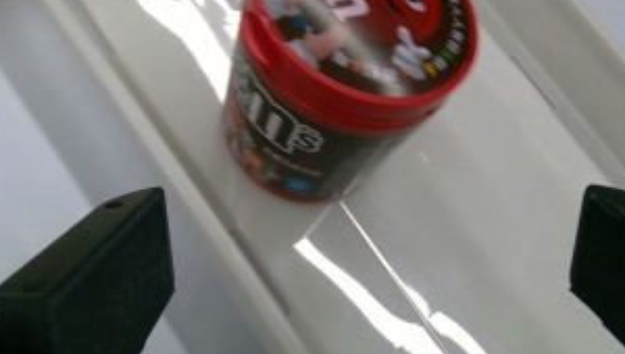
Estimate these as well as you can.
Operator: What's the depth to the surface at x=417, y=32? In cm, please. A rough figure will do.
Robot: About 12 cm.
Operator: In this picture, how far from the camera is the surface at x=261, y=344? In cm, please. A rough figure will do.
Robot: About 15 cm.
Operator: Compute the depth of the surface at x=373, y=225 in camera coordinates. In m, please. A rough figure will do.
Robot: About 0.18 m.
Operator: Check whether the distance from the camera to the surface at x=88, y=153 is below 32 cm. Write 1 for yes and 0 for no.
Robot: 1
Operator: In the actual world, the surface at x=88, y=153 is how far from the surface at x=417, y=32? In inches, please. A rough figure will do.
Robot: About 5 in.
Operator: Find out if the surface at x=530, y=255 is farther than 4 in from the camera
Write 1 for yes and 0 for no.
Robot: 1
